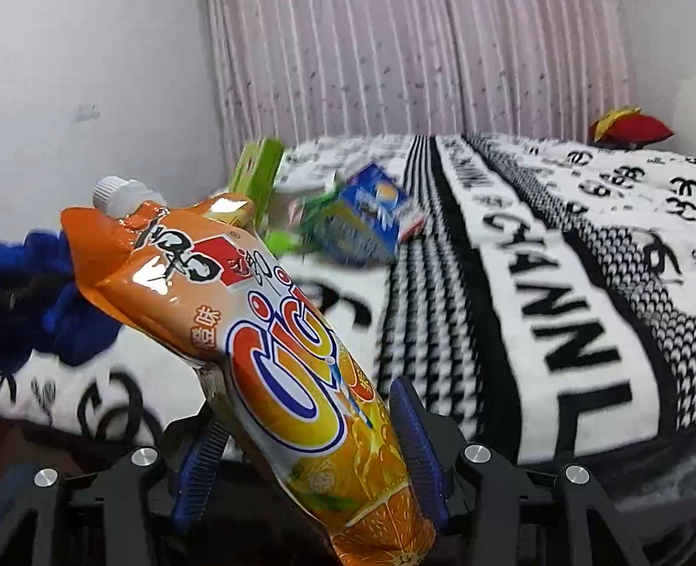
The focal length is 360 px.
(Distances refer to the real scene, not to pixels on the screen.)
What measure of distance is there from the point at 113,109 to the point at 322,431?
1.983 m

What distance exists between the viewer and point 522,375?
22.3 cm

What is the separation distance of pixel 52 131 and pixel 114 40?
0.675 m

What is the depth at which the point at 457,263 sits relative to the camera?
0.355 m

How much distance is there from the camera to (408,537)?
0.091 meters

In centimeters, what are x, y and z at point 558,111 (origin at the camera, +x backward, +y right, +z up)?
(-188.0, 144.6, 115.9)

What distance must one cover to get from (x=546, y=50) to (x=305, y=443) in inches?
103.84

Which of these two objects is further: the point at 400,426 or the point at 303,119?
the point at 303,119

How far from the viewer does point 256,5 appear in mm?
1903

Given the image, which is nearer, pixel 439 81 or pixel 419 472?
pixel 419 472

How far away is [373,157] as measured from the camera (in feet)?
3.460

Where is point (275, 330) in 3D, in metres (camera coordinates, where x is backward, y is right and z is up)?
(-0.093, -0.019, -0.013)

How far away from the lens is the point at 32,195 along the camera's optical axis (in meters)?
0.986

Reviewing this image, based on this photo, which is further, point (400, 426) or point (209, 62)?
point (209, 62)

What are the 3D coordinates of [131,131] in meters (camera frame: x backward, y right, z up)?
(-1.528, -1.137, 0.841)

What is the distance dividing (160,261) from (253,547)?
422 mm

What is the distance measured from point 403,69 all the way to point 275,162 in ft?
6.762

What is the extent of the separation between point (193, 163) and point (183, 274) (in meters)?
2.399

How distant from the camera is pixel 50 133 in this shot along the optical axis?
1020 millimetres

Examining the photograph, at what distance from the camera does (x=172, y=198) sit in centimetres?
195.3

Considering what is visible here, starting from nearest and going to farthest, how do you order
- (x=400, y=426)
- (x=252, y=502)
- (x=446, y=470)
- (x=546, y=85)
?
1. (x=446, y=470)
2. (x=400, y=426)
3. (x=252, y=502)
4. (x=546, y=85)

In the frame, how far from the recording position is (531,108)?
76.04 inches

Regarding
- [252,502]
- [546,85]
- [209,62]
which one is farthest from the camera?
[209,62]
